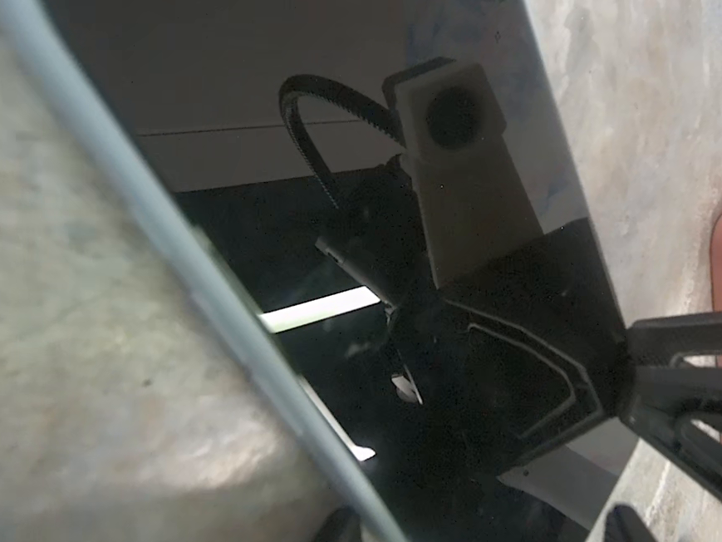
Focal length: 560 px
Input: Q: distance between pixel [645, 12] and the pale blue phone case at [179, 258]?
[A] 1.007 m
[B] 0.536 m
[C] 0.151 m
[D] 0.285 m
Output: [C]
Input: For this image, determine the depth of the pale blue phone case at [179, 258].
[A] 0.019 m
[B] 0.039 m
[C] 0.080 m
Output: [C]
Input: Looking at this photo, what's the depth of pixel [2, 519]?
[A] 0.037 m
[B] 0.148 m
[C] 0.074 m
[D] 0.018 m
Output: [C]
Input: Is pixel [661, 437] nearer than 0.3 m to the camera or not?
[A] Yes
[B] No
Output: [A]
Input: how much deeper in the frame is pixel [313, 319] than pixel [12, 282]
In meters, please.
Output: 0.021 m
